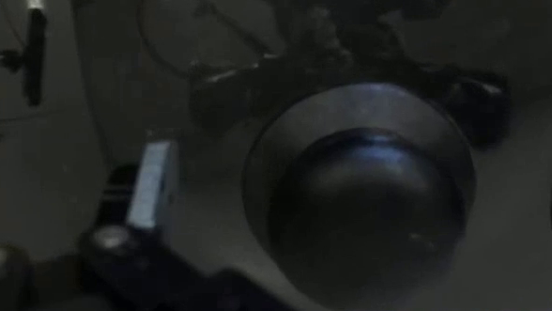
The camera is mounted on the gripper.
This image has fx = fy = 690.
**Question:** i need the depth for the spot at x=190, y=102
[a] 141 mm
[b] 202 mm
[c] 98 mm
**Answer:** b

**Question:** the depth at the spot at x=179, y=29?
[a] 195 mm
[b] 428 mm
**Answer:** a

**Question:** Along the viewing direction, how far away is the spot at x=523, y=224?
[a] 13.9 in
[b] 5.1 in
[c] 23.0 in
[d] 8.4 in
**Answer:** d

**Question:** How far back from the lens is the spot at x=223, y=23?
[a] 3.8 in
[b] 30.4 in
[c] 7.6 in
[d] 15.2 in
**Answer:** c

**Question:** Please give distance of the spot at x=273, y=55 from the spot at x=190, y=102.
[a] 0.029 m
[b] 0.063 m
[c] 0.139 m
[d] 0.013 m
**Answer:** a

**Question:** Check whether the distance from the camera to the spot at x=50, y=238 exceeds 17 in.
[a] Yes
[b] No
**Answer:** b

